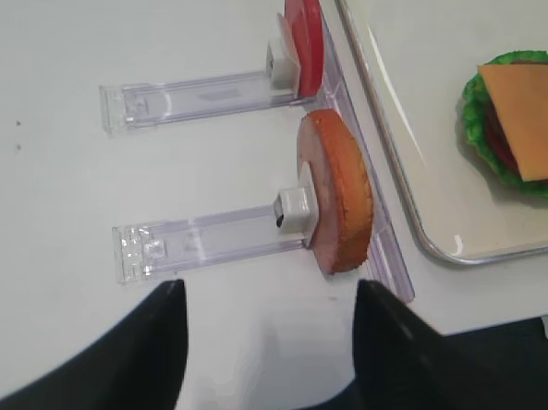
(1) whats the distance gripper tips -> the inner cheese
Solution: 26.7 centimetres.
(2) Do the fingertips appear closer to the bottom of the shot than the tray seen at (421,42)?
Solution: Yes.
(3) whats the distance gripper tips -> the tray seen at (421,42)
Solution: 32.8 centimetres.
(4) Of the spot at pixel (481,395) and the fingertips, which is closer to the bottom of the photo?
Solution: The spot at pixel (481,395).
